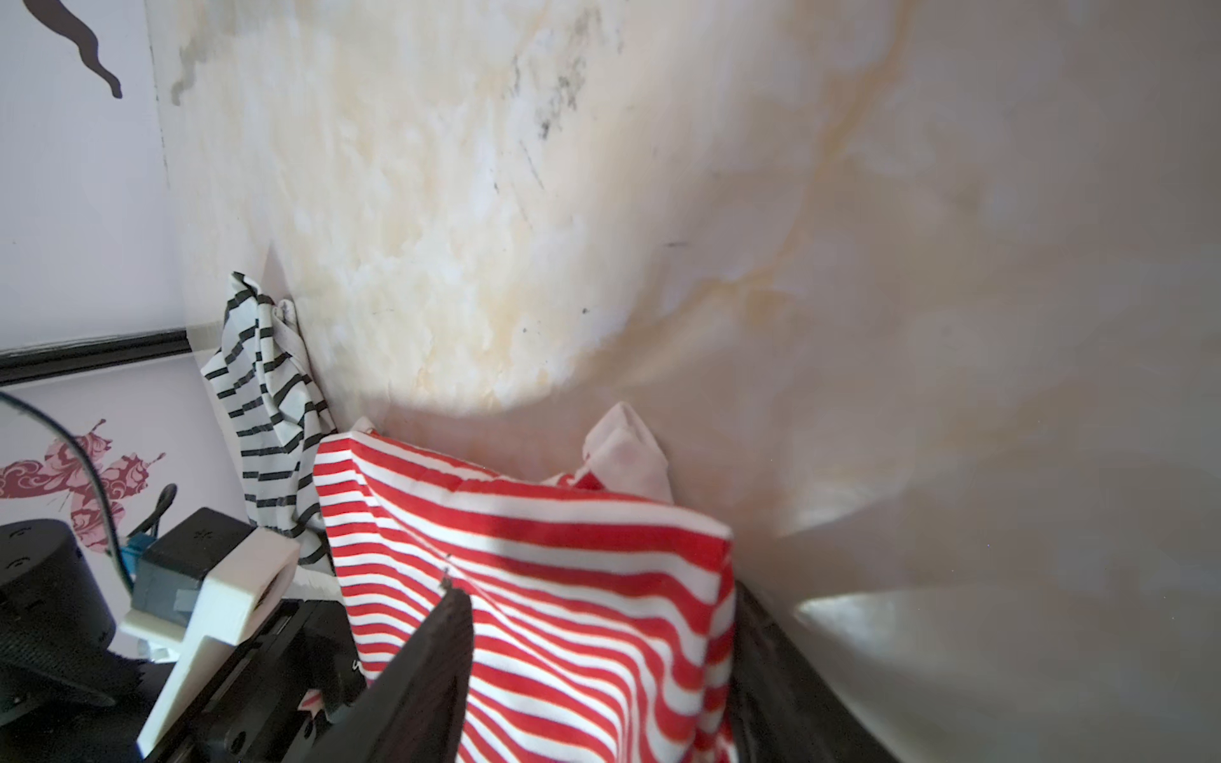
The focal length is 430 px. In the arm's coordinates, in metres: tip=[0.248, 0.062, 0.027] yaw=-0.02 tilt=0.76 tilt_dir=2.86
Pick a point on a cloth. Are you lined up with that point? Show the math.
Cloth: pixel (595, 576)
Going straight down, the gripper lands at: (590, 609)
Error right in the image ≈ 0.004 m
Error up in the image ≈ 0.012 m
Image right, in the arm's axes = (cos(yaw), sin(yaw)) = (cos(-0.02), sin(-0.02)) = (1.000, -0.020)
Image up, in the arm's axes = (-sin(yaw), cos(yaw)) = (0.020, 1.000)
Move = error right × image right + error up × image up = 0.004 × (1.000, -0.020) + 0.012 × (0.020, 1.000) = (0.004, 0.012) m
Target = tip + move = (0.248, 0.062) + (0.004, 0.012) = (0.252, 0.074) m
Distance to move = √(0.004² + 0.012²) = 0.013 m
Lined up (within 0.02 m)? 0.013 < 0.02, so yes
